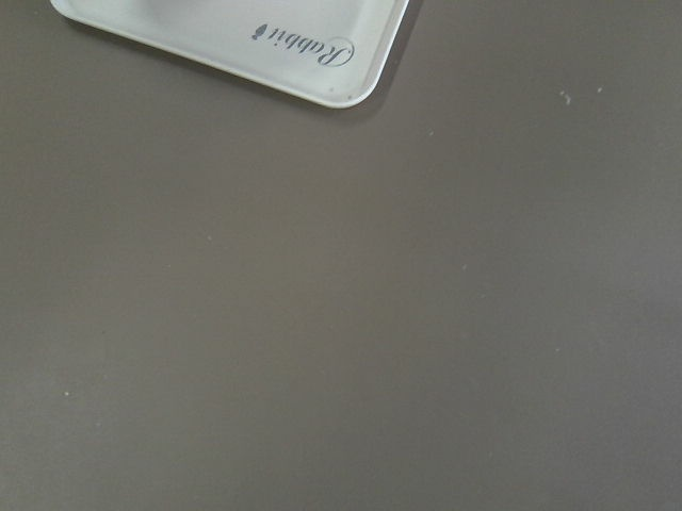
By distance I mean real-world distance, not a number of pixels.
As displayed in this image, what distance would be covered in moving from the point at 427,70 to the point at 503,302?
0.20m

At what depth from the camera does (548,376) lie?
38.6 centimetres

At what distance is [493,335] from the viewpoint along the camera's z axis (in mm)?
392

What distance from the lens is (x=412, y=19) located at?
41.7 centimetres

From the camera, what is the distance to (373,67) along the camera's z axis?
410 mm

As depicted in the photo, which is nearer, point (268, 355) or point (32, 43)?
point (268, 355)

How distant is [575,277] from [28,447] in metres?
0.47

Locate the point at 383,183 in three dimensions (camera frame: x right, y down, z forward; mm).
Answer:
(34, -62, 409)

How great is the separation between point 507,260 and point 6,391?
435 millimetres

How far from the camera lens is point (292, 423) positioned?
401 millimetres

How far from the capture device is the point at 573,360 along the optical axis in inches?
15.18

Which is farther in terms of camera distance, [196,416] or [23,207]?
[23,207]

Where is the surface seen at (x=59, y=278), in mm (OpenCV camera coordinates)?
(-243, 17, 426)

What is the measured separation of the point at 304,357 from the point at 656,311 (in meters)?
0.28

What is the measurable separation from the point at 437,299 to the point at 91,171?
316 mm

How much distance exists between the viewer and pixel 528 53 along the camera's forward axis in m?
0.41

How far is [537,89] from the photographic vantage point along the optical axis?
404 millimetres

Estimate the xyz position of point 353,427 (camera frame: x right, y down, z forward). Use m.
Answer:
(0.009, 0.135, 0.396)

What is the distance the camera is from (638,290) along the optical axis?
0.39 meters

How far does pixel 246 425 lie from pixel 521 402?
21.9 centimetres
